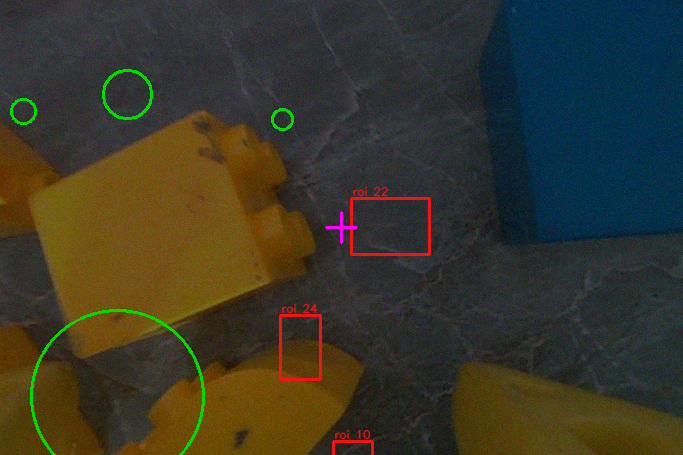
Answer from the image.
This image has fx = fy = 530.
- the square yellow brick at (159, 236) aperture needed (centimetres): 3.2
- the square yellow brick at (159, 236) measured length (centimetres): 5.0
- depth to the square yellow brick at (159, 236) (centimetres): 9.0
